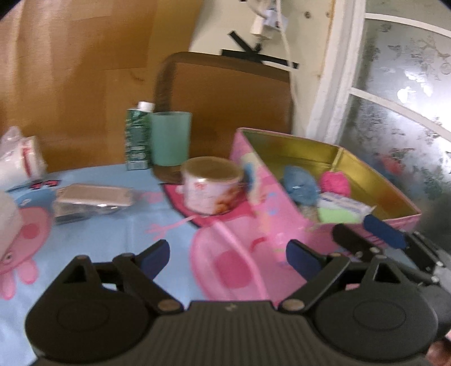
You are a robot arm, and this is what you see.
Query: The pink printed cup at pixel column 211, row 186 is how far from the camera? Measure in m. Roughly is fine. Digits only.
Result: 0.27
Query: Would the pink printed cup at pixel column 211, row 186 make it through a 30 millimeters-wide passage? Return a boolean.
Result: False
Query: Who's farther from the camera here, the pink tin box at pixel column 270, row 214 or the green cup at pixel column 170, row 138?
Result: green cup
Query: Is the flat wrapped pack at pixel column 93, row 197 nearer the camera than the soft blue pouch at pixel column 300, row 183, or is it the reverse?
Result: flat wrapped pack
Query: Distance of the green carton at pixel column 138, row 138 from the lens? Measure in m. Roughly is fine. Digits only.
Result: 0.36
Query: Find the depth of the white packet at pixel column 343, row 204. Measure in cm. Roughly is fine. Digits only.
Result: 30
